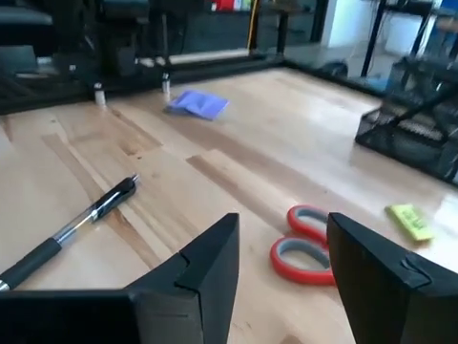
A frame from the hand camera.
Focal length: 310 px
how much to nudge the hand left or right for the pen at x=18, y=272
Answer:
left: 0.160 m
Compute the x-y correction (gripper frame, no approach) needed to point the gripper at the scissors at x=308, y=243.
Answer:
right: 0.027 m, then down: 0.077 m
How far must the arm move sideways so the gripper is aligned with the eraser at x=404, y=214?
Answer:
right: 0.121 m
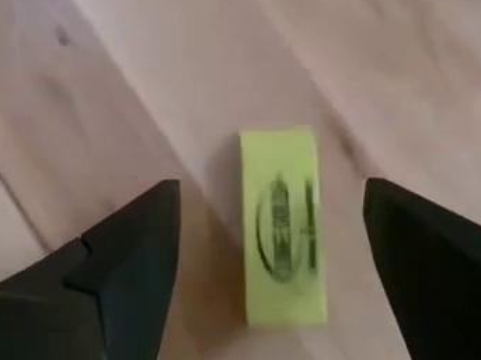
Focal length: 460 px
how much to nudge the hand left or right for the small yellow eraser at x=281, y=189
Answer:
right: 0.001 m
